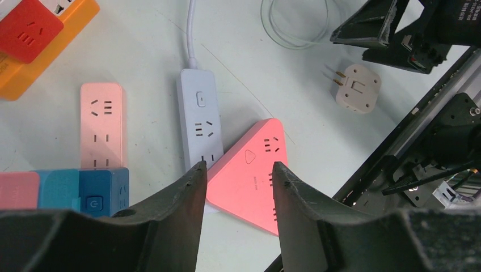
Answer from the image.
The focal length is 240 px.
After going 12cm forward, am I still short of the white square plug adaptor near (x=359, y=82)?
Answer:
yes
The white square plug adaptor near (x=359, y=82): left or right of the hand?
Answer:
Pretty sure it's right.
